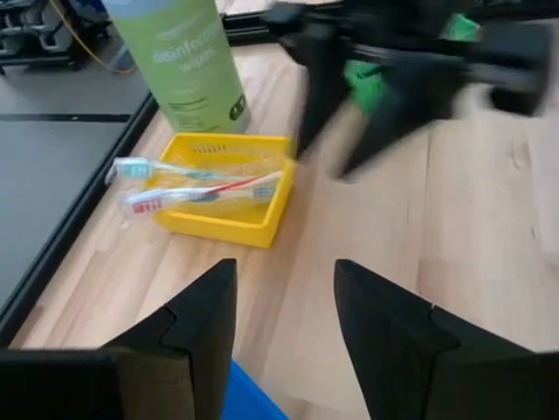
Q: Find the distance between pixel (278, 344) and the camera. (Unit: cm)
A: 32 cm or so.
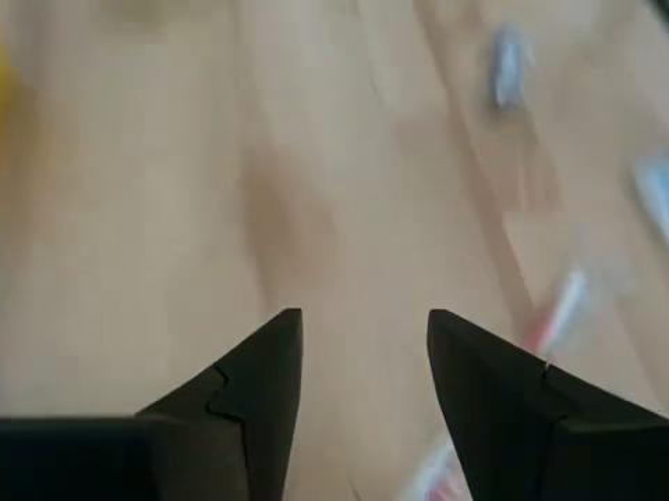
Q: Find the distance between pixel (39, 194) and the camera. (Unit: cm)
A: 23 cm or so.
